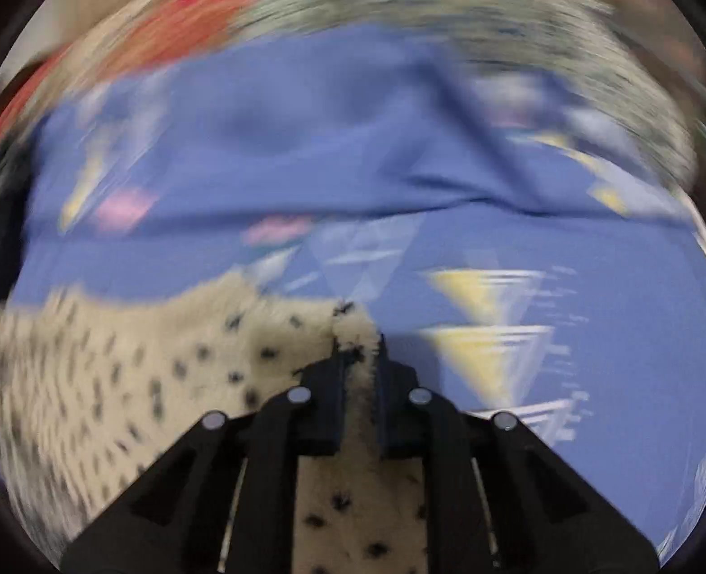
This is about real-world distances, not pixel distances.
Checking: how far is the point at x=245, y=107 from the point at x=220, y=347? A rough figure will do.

18 cm

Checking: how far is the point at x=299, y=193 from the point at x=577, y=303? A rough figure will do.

19 cm

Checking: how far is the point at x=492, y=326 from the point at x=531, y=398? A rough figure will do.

4 cm

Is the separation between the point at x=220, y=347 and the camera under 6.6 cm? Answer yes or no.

no

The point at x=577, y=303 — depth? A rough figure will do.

13 cm

